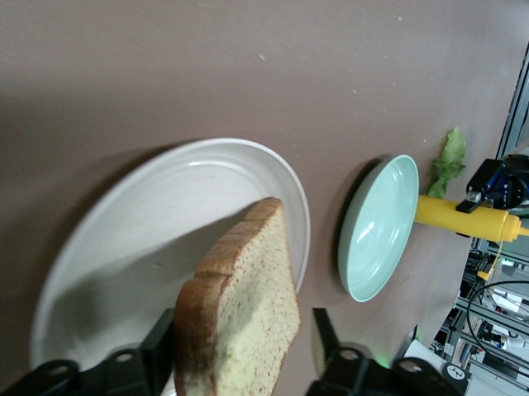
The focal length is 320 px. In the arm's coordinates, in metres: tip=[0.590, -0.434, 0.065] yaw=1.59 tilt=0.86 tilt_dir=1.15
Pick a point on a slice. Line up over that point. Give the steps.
Slice: at (235, 311)
Going straight down, the gripper lands at: (244, 320)
Gap right in the image ≈ -0.006 m
Gap up in the image ≈ 0.010 m
Image right, in the arm's axes = (cos(yaw), sin(yaw)) = (cos(1.59), sin(1.59)) = (-0.019, 1.000)
Image up, in the arm's axes = (-sin(yaw), cos(yaw)) = (-1.000, -0.019)
Move = gap right * image right + gap up * image up = -0.006 * (-0.019, 1.000) + 0.010 * (-1.000, -0.019) = (-0.010, -0.006) m
Target = tip + move = (0.590, -0.434) + (-0.010, -0.006) = (0.580, -0.440) m
Length of the move = sqrt((-0.010)^2 + (-0.006)^2) = 0.012 m
Lined up before the move (within 0.02 m)? 0.012 < 0.02, so yes
